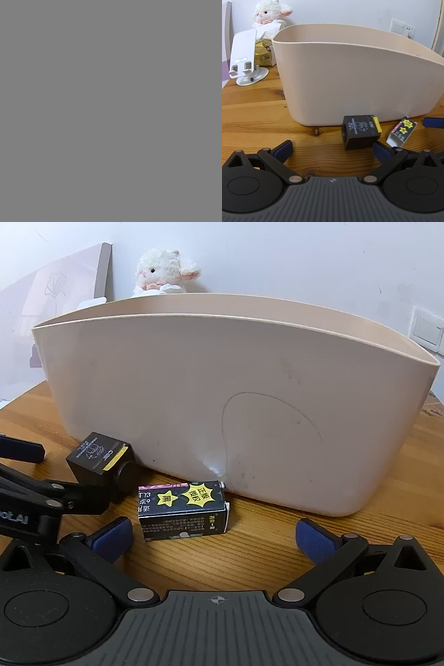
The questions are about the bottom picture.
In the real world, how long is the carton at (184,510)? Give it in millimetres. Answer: Physically, the carton at (184,510) is about 52 millimetres in length.
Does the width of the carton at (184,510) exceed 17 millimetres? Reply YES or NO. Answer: YES
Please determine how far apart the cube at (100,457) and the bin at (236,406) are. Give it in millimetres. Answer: distance from the cube at (100,457) to the bin at (236,406) is roughly 100 millimetres
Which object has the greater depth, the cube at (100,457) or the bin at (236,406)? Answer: When the cube at (100,457) and the bin at (236,406) are compared by camera distance, the farther is the cube.
